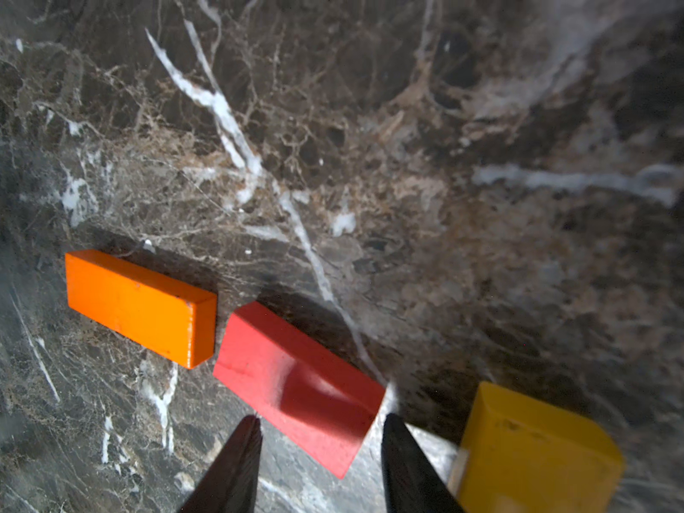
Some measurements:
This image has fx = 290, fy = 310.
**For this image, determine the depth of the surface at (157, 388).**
The depth is 14.6 centimetres.

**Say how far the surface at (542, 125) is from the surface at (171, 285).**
The distance is about 13.9 centimetres.

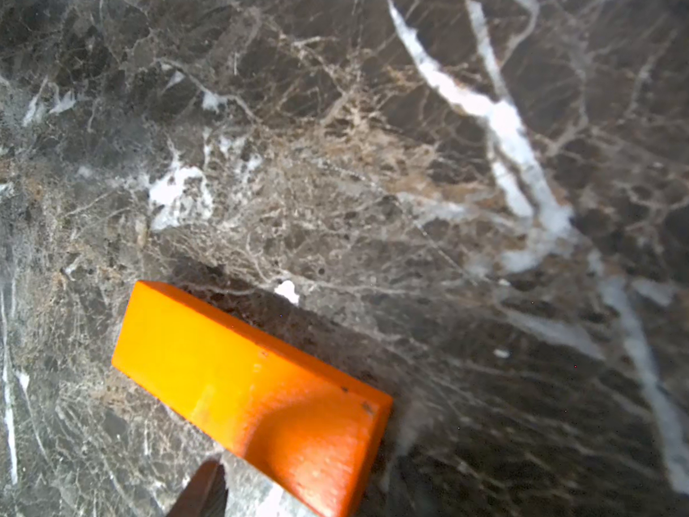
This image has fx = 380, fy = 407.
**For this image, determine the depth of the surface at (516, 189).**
The depth is 9.9 centimetres.

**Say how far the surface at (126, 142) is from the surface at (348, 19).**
The distance is about 10.2 centimetres.

